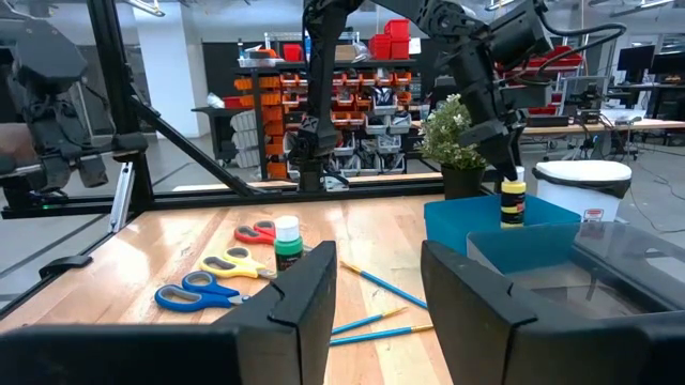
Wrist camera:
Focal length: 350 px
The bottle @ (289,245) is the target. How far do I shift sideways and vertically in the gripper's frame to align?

You'd move 73 millimetres to the left and 135 millimetres down.

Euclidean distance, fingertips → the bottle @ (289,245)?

294 millimetres away.

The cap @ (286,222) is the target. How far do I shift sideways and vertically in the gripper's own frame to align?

The alignment correction needed for the cap @ (286,222) in the gripper frame is 77 millimetres to the left and 111 millimetres down.

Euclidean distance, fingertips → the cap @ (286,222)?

293 millimetres away.

